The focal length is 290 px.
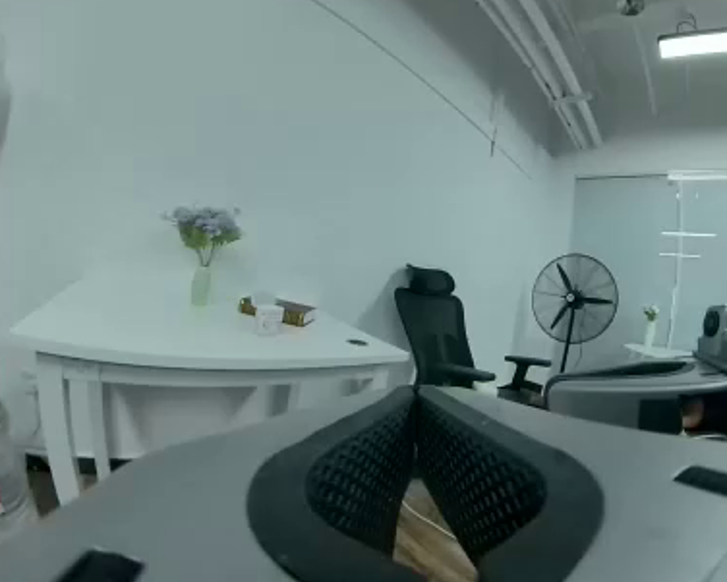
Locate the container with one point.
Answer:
(267, 318)

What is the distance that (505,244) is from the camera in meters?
2.408

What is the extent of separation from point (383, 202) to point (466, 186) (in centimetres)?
81.9

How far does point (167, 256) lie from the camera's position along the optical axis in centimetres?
100.2

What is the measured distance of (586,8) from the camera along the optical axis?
1.453 metres

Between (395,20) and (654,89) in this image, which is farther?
(654,89)

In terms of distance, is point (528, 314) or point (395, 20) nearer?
point (395, 20)

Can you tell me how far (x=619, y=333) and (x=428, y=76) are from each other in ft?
9.706

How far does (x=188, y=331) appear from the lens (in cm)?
68.5

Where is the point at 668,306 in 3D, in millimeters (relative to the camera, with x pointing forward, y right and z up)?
(1933, 2890, -272)

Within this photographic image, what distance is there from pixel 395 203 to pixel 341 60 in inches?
32.39

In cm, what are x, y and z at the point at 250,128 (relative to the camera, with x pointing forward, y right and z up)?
(106.9, -48.5, 64.5)

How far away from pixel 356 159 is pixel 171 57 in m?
0.938

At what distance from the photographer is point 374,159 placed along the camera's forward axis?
1.447m

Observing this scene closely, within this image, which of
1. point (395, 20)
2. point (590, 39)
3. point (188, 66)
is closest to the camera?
point (188, 66)

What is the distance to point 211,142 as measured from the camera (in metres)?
1.000

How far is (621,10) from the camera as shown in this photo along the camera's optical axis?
897 mm

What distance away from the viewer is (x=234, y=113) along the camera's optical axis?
1018 millimetres
